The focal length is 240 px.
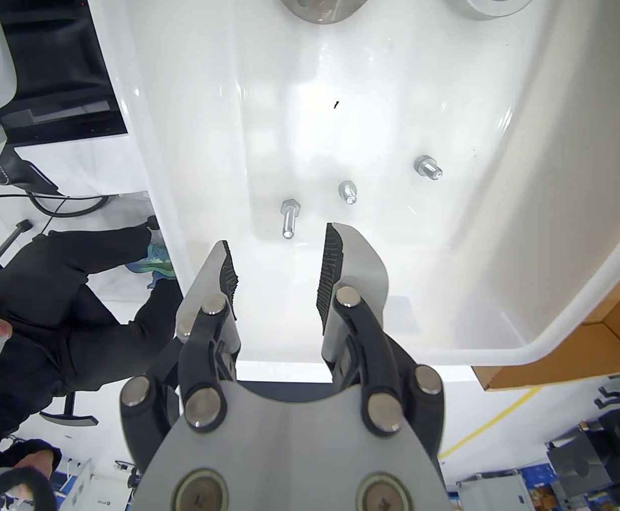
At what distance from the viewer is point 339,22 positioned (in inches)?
4.66

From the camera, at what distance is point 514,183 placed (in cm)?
17.3

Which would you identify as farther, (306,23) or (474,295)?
(474,295)

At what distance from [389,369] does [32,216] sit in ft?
4.95

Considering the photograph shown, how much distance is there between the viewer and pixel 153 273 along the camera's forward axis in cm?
92.7

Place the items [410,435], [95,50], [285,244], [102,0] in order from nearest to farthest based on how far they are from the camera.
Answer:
[410,435] → [102,0] → [285,244] → [95,50]

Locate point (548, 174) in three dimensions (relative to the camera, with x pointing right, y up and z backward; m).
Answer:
(0.169, 0.057, -0.164)

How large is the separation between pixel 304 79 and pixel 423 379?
158 mm

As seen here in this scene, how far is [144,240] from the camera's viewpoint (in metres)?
0.79

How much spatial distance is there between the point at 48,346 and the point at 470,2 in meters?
1.06

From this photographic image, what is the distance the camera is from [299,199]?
7.20 inches

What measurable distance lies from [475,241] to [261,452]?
0.22 m

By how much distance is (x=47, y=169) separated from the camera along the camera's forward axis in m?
0.46

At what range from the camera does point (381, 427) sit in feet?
0.18

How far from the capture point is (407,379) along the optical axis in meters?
0.07

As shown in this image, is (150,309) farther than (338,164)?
Yes

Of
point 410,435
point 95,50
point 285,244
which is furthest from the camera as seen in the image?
point 95,50

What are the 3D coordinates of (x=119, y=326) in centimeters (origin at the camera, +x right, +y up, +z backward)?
(-61.8, -23.0, -73.4)

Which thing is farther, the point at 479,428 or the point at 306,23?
the point at 479,428

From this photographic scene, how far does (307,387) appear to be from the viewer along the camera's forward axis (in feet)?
1.20

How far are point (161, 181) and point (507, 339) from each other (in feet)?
0.84

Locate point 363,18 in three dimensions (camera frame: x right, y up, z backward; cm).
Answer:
(2.8, 12.6, -11.7)

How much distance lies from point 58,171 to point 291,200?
63.1 cm
